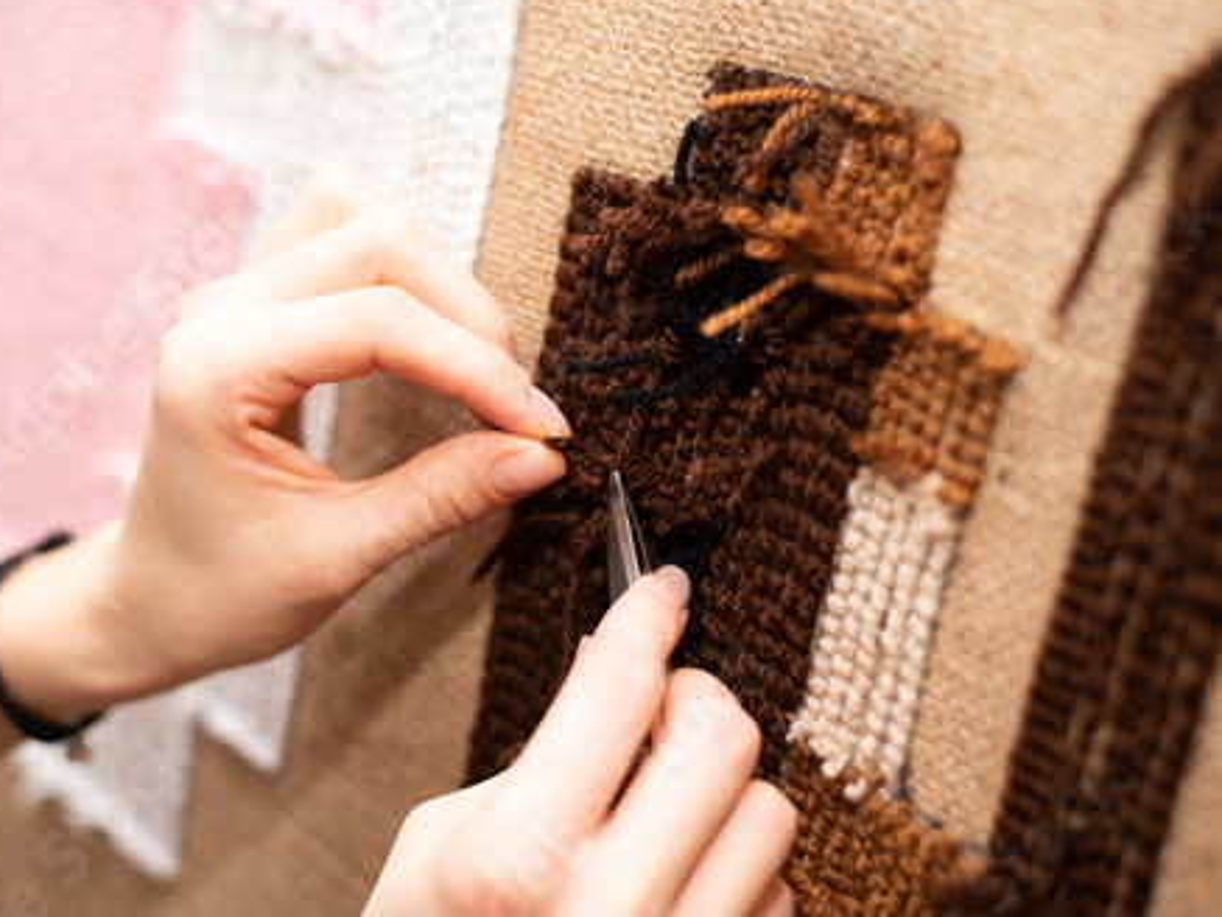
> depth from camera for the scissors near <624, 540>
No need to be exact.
34 centimetres
